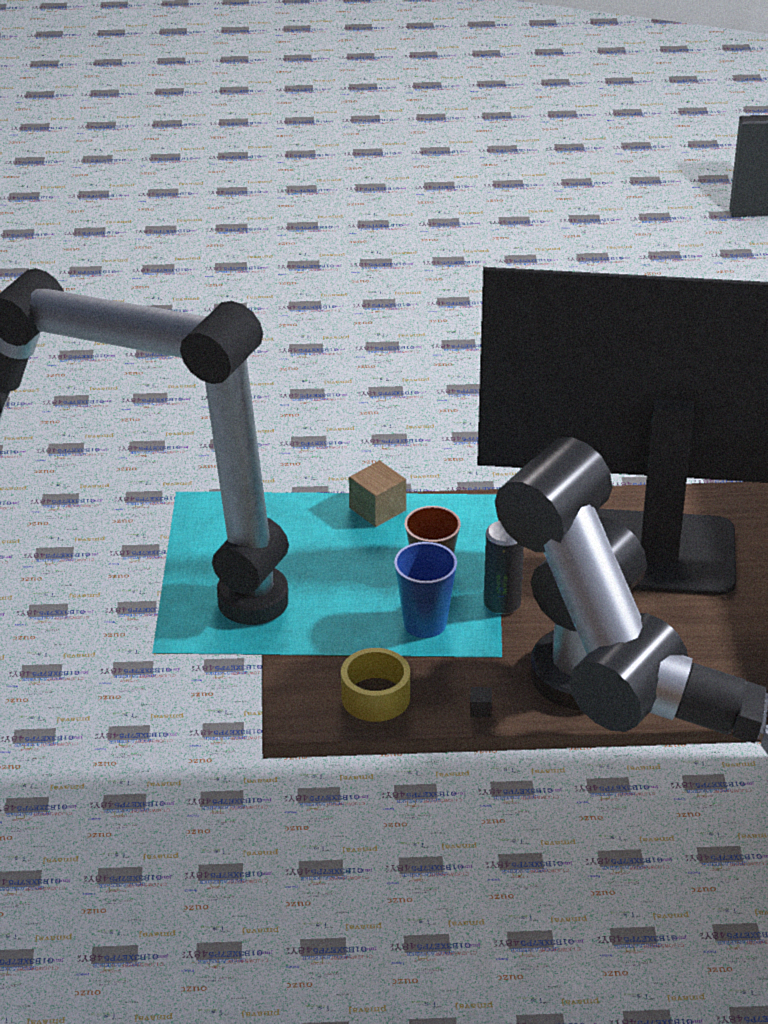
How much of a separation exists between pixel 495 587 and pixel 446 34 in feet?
9.832

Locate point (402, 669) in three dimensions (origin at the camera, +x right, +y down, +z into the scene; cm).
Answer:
(2.5, 21.1, 298.7)

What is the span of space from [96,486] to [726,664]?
1660mm

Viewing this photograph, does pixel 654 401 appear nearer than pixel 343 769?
Yes

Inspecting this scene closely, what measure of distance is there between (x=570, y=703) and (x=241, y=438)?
561 mm

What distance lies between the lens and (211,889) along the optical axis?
11.604 ft

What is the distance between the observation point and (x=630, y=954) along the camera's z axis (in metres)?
3.433

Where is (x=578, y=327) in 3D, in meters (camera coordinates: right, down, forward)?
(0.261, -0.247, 2.992)

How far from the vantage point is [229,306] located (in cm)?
287.6

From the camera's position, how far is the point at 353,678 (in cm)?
301.2

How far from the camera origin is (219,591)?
3.116 meters

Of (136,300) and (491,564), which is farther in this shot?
(136,300)

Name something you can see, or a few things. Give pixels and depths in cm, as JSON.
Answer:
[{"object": "cube", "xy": [377, 493], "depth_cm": 324.2}, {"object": "monitor", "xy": [633, 396], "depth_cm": 305.5}]

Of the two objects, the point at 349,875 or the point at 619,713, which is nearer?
the point at 619,713

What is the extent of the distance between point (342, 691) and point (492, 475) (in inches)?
56.44

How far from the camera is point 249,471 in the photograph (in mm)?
2975

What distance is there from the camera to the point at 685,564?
10.490 ft

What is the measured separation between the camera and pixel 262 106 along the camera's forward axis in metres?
5.485
